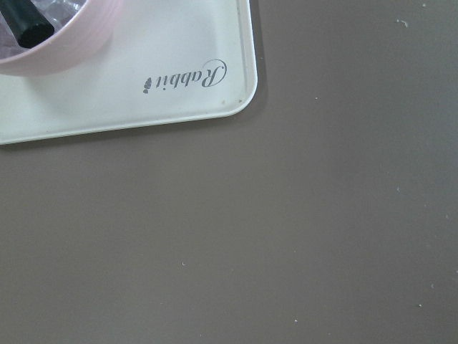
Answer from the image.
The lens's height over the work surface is 12.5 inches.
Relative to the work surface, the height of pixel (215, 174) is 0.0 inches.
